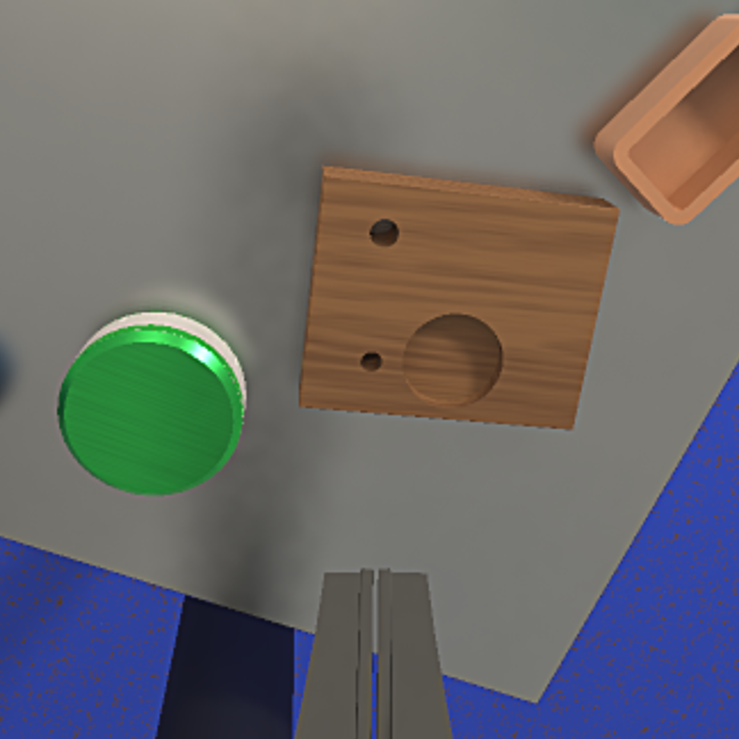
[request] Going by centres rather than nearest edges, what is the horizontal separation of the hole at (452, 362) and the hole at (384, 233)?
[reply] 7.2 cm
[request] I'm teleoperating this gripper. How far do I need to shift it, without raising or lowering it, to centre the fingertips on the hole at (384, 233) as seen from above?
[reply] 2.7 cm
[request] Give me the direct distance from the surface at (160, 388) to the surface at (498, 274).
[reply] 16.4 cm
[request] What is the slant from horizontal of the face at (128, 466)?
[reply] 0 degrees
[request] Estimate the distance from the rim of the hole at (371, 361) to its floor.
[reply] 1.6 cm
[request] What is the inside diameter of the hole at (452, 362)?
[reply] 4.9 cm
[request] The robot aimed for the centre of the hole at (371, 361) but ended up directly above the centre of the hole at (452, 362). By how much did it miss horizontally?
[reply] 3.9 cm
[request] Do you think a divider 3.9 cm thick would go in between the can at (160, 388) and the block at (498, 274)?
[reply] no
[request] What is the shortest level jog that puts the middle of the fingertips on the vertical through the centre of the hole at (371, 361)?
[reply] 7.5 cm
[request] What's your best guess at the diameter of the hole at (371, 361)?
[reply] 1.0 cm
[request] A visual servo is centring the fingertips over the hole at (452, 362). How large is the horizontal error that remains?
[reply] 9.4 cm
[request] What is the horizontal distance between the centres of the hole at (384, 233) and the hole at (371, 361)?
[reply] 6.3 cm
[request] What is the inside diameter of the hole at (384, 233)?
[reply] 1.3 cm
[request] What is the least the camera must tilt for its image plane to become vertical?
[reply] 68 degrees
